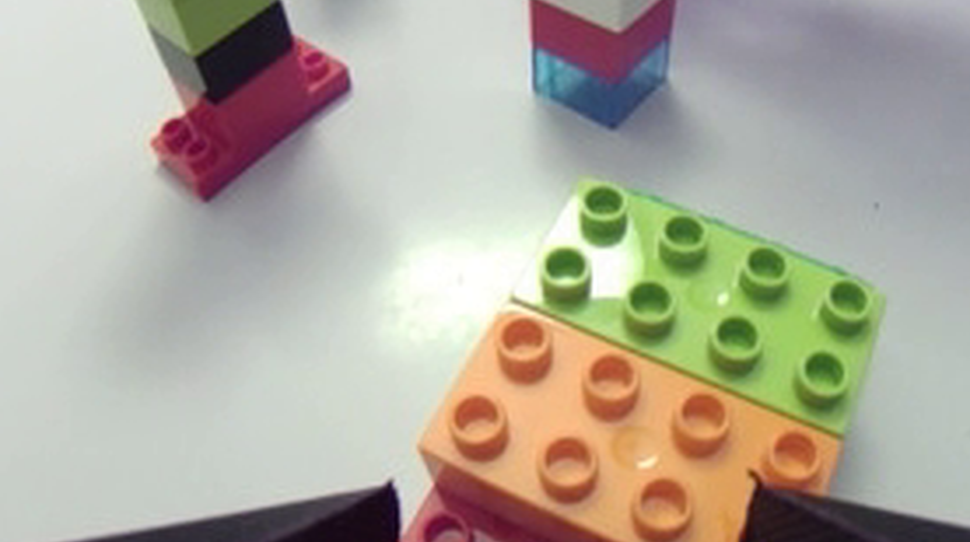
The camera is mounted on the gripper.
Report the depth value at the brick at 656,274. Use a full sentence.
The picture puts the brick at 656,274 at a depth of 14.0 centimetres.
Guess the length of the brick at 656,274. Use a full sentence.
Tip to tip, the brick at 656,274 measures about 6.1 centimetres.
